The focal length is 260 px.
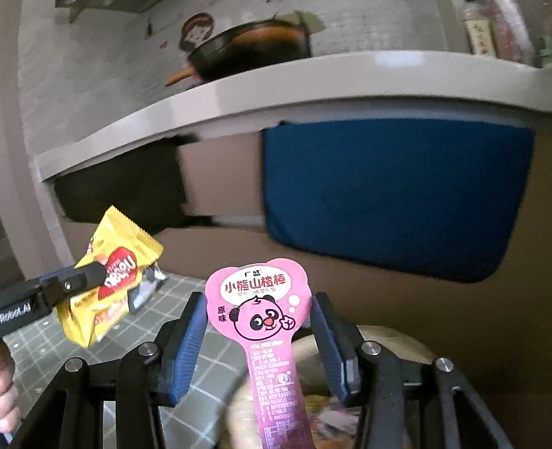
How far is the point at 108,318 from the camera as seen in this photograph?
0.509 ft

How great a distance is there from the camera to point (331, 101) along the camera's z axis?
0.298 m

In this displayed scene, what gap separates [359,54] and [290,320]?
277 mm

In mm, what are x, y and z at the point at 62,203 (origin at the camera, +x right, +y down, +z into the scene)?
(-725, -76, 672)

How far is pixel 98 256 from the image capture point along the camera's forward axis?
0.172 m

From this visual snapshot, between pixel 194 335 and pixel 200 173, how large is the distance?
363 millimetres

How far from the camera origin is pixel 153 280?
182 millimetres

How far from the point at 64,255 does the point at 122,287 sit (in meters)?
0.985

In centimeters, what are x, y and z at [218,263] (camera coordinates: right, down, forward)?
(-10.8, 7.4, 47.9)

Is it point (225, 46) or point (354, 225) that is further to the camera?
point (225, 46)

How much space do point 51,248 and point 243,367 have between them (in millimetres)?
963

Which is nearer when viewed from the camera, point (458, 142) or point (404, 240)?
point (458, 142)

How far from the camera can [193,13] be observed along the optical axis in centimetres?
80.2

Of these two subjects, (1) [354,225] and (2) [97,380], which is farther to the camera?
(1) [354,225]

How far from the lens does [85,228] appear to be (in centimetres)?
68.2

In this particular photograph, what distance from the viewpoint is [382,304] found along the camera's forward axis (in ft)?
1.226

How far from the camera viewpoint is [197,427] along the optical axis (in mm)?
215
